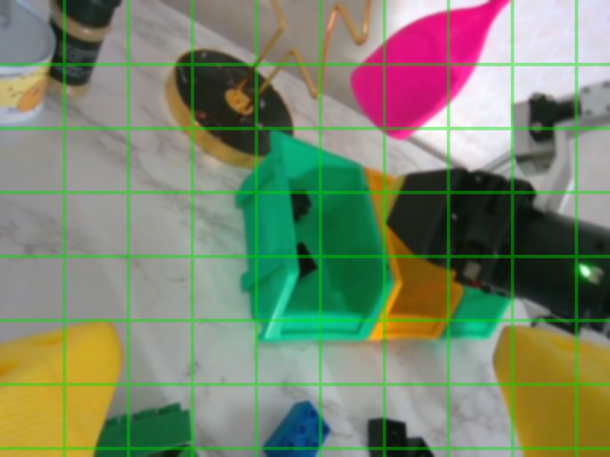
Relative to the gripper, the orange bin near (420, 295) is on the right.
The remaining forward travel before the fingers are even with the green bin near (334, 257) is 27 centimeters.
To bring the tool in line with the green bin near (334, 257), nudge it right.
